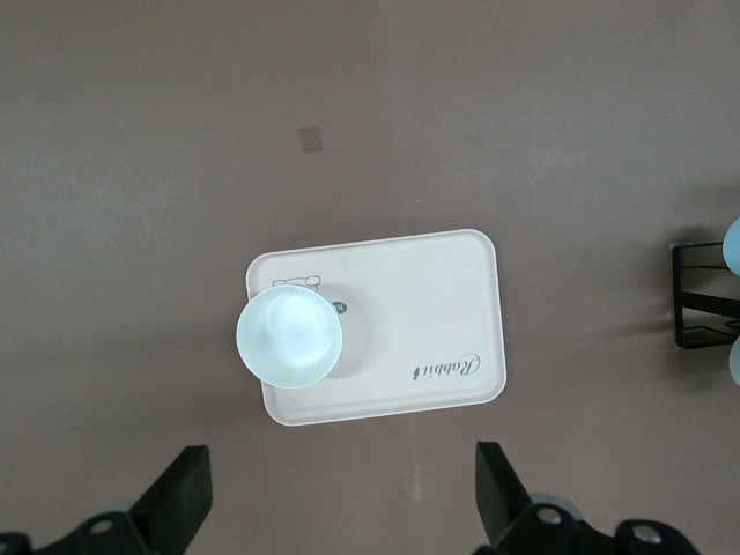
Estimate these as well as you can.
Input: How far into the scene is pixel (163, 201), counting from the camera?
Output: 540 millimeters.
Input: How far off is pixel (317, 407) from whoever took this picture?
Output: 567 millimeters.
Input: How far does the camera sit from pixel (665, 320)?
Output: 565 millimeters.
Input: depth from camera for pixel (371, 193)
Output: 543 millimeters.
Input: How much distance separates the camera from pixel (194, 289)?
Output: 552 millimeters.
Input: Say the depth of pixel (362, 44).
Output: 524 millimeters.
Input: i need the depth for pixel (69, 220)
Output: 541 millimeters.
